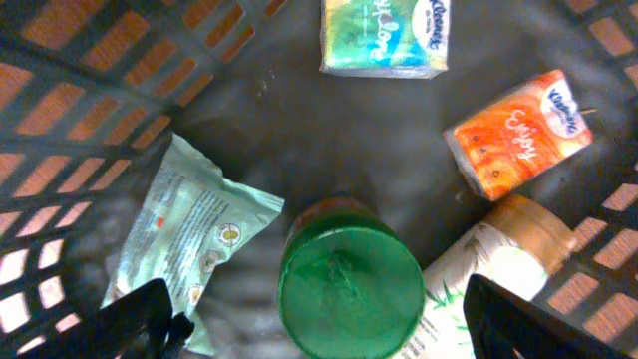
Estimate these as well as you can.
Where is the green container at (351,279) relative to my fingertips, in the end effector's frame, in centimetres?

Right 1.4 cm / down 3.0 cm / forward 3.8 cm

